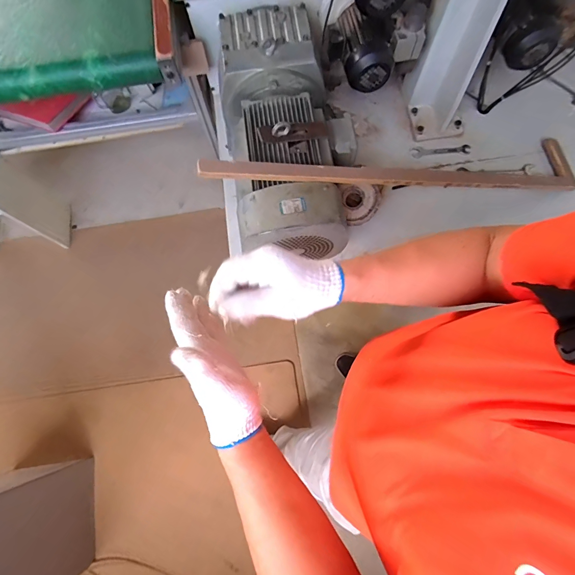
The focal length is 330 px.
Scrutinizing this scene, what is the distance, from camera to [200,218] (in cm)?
160.6

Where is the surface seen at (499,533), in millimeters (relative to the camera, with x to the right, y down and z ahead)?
(126, 147, 197)

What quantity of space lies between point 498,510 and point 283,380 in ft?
4.126

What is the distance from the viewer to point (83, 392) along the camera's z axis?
1.442m

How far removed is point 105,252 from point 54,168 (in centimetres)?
43.5

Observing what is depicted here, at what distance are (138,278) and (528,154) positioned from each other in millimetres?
1633

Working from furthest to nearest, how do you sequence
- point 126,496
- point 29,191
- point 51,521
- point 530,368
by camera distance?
point 29,191 > point 126,496 > point 51,521 > point 530,368

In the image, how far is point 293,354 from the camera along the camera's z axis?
4.793 ft

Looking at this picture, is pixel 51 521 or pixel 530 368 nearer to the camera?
pixel 530 368

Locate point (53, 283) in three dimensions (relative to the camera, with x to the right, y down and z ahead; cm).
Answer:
(-118.9, -2.2, 168.5)

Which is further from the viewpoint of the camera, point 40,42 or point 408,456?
point 40,42

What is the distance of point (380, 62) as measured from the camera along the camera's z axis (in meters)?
0.846

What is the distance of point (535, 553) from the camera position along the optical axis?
6.95 inches

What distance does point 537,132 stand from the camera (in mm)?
1073

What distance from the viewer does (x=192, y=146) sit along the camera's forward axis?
160.1 centimetres

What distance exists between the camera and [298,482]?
0.374 metres

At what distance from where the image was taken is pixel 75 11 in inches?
32.55

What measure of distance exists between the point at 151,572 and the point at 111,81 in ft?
5.392

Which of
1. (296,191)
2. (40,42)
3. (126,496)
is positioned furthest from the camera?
(126,496)

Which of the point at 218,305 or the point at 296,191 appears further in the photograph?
the point at 296,191

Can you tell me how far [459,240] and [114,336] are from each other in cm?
152.0

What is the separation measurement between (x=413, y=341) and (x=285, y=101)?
637mm

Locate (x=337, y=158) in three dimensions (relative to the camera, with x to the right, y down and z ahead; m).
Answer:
(0.126, -0.329, 0.842)
